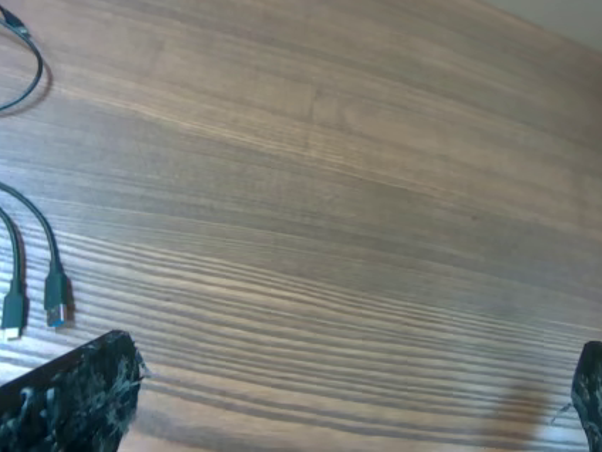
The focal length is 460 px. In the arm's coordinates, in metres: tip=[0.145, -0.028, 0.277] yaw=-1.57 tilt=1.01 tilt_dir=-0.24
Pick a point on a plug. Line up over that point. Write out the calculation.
Plug: pixel (57, 300)
Spot straight below the gripper: (216, 425)
Offset right in the picture ≈ -0.124 m
Offset up in the picture ≈ 0.076 m
Picture right, in the arm's axes = (cos(yaw), sin(yaw)) = (cos(-1.57), sin(-1.57)) = (0.001, -1.000)
Picture up, in the arm's axes = (-sin(yaw), cos(yaw)) = (1.000, 0.001)
Move = offset right × picture right + offset up × picture up = -0.124 × (0.001, -1.000) + 0.076 × (1.000, 0.001) = (0.076, 0.124) m
Goal = tip + move = (0.145, -0.028) + (0.076, 0.124) = (0.221, 0.096) m
Length of the move = √(0.076² + 0.124²) = 0.145 m
Lined up before moving (within 0.02 m)? 0.145 ≥ 0.02, so no
